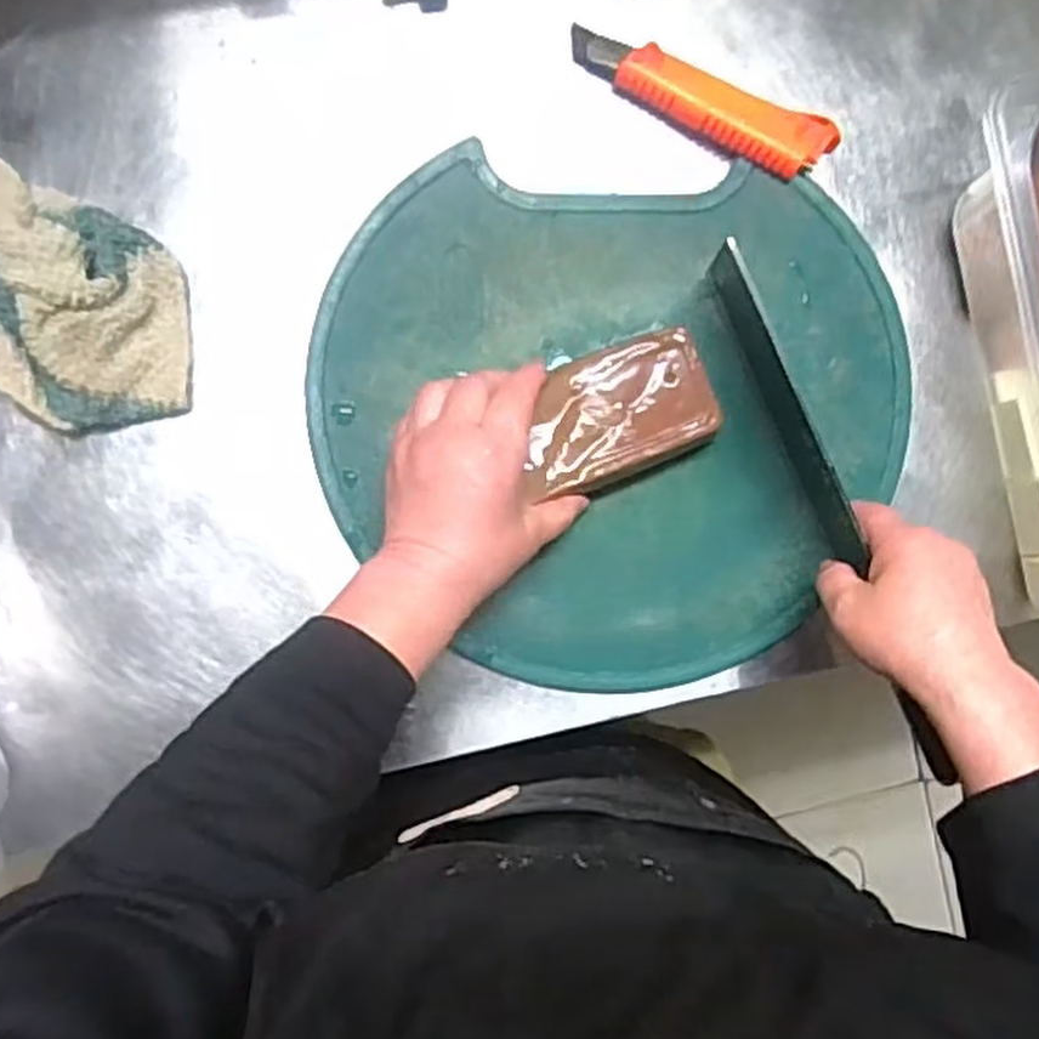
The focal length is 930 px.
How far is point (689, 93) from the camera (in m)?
0.51
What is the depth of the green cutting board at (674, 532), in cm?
53.5
